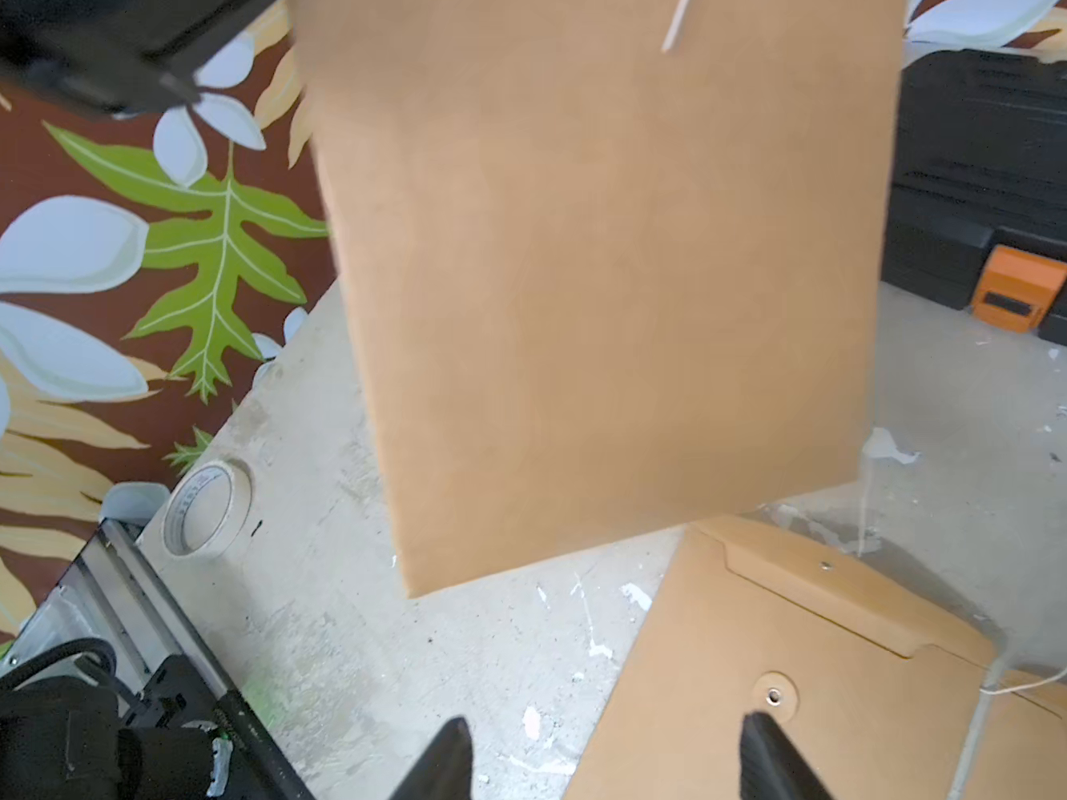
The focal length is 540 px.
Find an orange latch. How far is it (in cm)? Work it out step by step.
Position in the image: (1020, 277)
Endpoints: (1007, 329), (1032, 254)
Size in pixels = √((1032 − 1007)² + (329 − 254)²) = 79 px
Real size ≈ 4.8 cm
Depth = focal length × real size ÷ size in pixels = 540 × 4.8 ÷ 79 = 32.8 cm
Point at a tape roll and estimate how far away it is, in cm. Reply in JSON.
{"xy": [209, 504], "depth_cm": 52.2}
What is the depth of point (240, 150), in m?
0.539
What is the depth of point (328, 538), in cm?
46.0
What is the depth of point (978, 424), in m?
0.328
